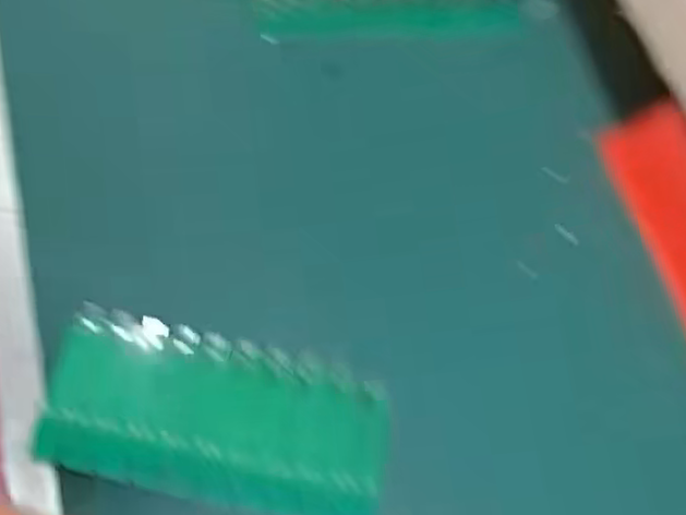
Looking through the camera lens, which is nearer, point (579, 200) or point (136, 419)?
point (136, 419)

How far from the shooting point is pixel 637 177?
370 mm

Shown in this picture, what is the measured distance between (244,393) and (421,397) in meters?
0.097

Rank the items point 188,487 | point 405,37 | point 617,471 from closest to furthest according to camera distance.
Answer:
point 188,487 < point 617,471 < point 405,37

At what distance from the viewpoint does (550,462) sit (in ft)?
1.189

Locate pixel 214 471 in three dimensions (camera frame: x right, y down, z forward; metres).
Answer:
(-0.052, 0.086, 0.297)

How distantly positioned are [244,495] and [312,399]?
48 millimetres

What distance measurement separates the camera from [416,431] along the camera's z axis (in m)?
0.369

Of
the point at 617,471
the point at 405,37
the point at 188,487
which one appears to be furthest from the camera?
the point at 405,37

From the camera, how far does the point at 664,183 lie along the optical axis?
36.6 cm

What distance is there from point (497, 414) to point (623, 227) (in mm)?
105

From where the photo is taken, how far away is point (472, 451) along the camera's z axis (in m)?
0.367

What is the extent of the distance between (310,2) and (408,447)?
23.3 cm

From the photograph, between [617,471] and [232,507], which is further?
[617,471]

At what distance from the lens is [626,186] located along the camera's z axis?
1.216 feet

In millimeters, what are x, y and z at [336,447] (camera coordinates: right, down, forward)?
(-3, 77, 309)

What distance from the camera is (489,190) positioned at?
38.2cm

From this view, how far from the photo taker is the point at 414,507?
0.366 m

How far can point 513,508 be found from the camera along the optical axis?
1.189 feet

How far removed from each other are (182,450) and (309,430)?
52 mm

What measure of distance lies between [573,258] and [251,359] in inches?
6.33

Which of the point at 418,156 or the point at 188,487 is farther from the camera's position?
the point at 418,156

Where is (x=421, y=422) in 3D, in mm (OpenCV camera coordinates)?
(36, 79, 368)
